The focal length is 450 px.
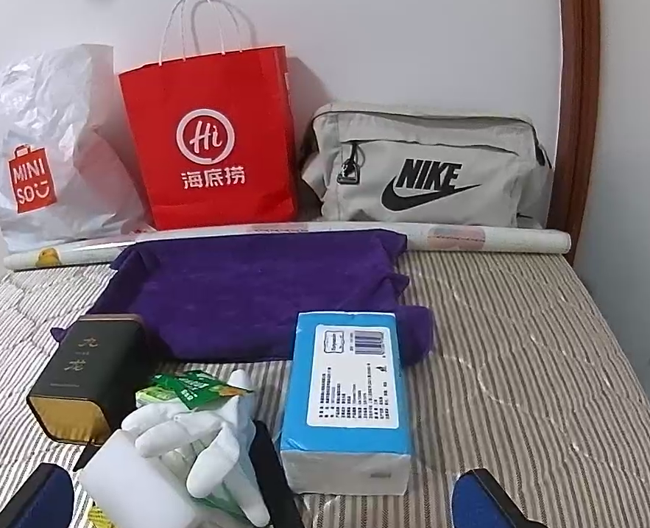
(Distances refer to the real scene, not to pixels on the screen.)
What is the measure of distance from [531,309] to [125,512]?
0.486 m

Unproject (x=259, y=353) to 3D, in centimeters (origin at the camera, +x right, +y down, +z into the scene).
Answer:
(-6.4, 8.7, 43.6)

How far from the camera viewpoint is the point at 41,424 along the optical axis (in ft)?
1.098

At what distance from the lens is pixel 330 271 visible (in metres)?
0.568

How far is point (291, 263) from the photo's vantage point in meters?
0.595

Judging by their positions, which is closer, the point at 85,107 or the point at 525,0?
the point at 85,107

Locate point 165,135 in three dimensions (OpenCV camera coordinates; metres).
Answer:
(-0.226, -0.197, 0.623)

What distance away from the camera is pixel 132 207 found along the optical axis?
680 millimetres

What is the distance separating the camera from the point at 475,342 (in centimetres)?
46.5

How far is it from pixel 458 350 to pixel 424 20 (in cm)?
52.7

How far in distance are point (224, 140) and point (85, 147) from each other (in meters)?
0.208

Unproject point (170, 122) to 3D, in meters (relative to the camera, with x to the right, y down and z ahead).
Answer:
(-0.216, -0.213, 0.613)

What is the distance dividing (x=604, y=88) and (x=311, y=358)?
0.676 metres

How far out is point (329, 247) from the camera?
1.962ft

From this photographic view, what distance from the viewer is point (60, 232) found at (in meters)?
0.623

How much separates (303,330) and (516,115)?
48.3cm

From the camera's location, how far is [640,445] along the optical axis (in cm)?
33.0

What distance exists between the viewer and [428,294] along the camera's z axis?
0.544 m

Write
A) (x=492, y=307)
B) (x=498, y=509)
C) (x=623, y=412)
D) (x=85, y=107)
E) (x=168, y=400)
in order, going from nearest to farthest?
1. (x=498, y=509)
2. (x=168, y=400)
3. (x=623, y=412)
4. (x=492, y=307)
5. (x=85, y=107)

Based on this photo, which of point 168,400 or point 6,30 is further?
point 6,30

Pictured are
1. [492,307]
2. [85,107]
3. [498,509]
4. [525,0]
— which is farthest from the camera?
[525,0]

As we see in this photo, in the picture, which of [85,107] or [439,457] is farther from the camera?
[85,107]

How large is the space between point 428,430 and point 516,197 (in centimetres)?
41.8
